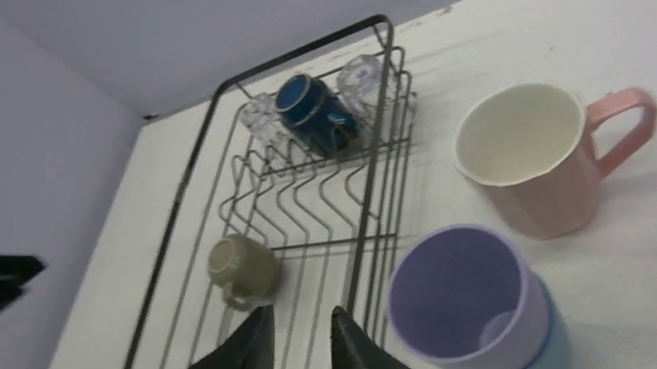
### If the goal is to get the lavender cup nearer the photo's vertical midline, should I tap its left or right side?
right

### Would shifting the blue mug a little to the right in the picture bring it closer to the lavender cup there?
yes

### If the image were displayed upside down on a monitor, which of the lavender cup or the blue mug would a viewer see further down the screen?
the blue mug

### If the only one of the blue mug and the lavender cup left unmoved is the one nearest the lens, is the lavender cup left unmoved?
yes

